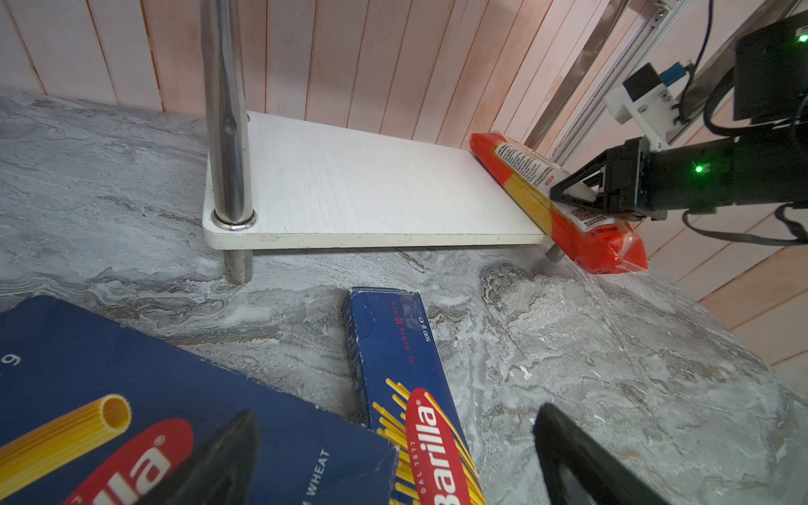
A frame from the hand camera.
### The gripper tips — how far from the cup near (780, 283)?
Not in frame

### am I lined up on the wide box near (175, 371) to within 5 centimetres
Answer yes or no.
No

